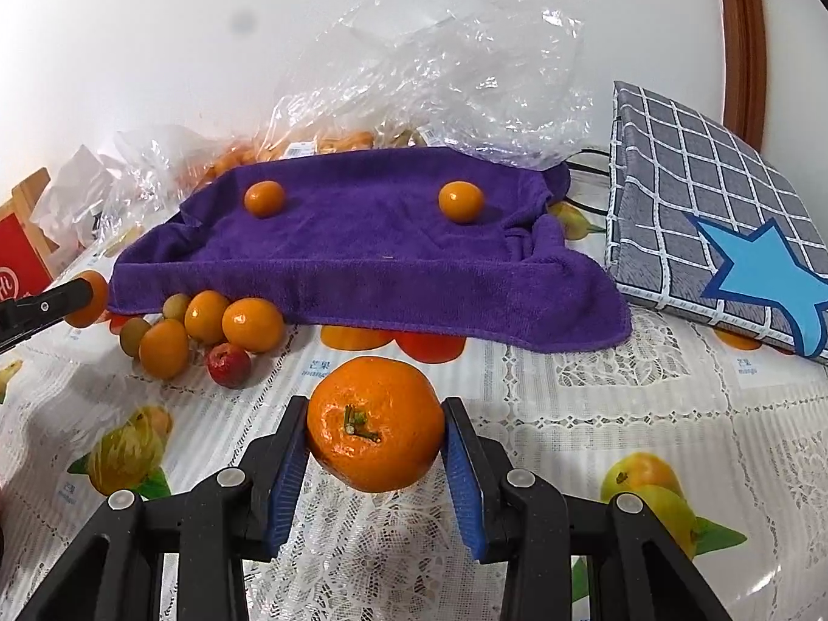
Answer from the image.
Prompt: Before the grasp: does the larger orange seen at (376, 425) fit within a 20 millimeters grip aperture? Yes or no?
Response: no

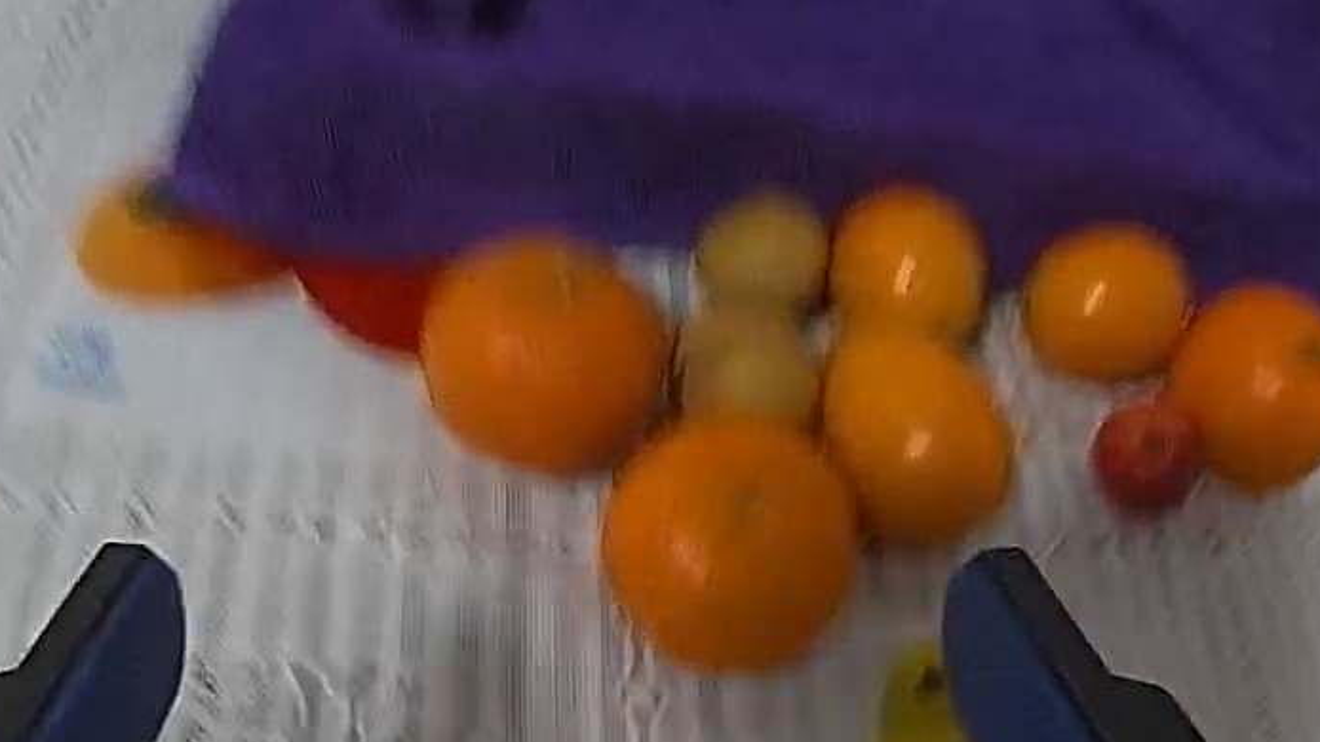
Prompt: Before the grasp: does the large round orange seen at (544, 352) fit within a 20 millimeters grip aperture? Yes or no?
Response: no

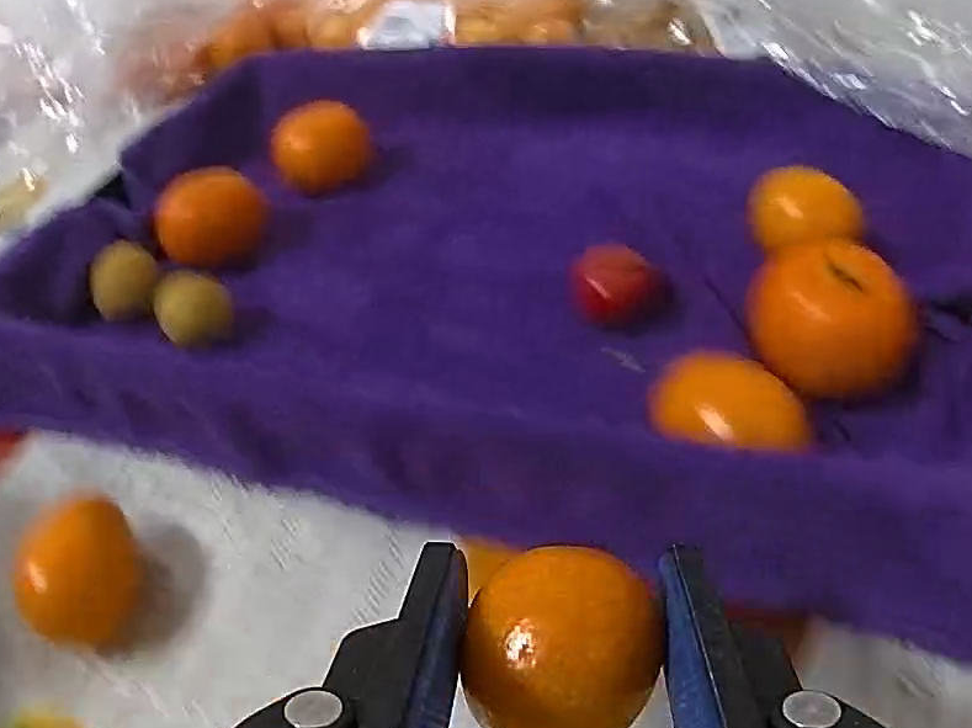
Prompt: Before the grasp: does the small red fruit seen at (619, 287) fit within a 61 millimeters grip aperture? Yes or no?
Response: yes

